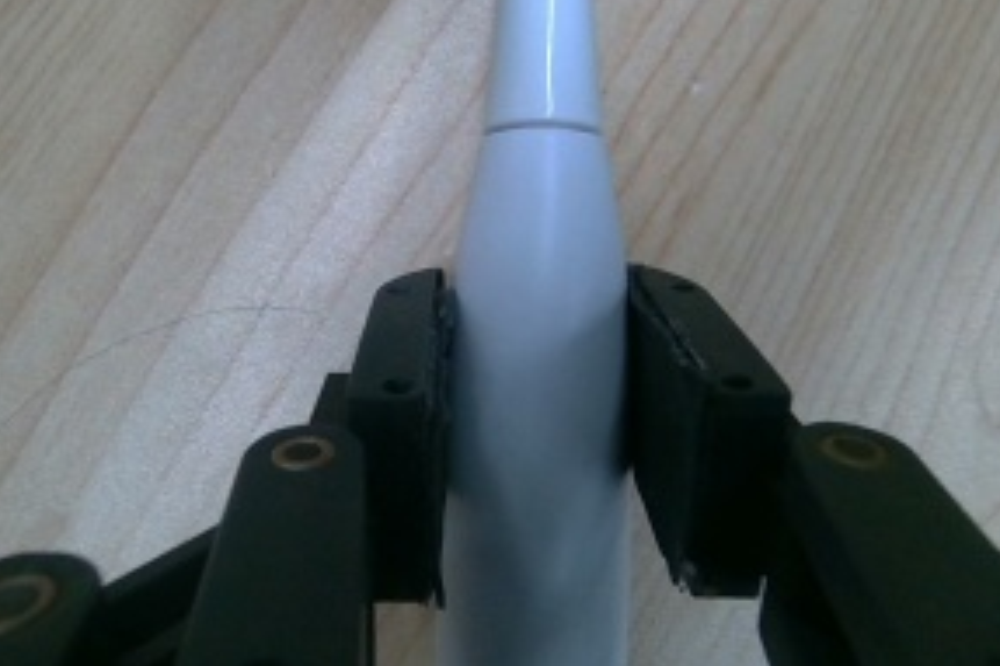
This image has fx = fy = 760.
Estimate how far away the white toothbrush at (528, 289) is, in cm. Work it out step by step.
Actual size: about 2.0 cm
Edge pixels: (455, 287), (626, 293)
Size in pixels = sqrt((626 - 455)^2 + (293 - 287)^2) = 171 px
Depth = focal length * actual size / size in pixels = 760 * 2.0 / 171 = 8.9 cm
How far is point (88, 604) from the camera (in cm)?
5.8
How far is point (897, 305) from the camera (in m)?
0.114
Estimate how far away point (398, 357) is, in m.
0.079
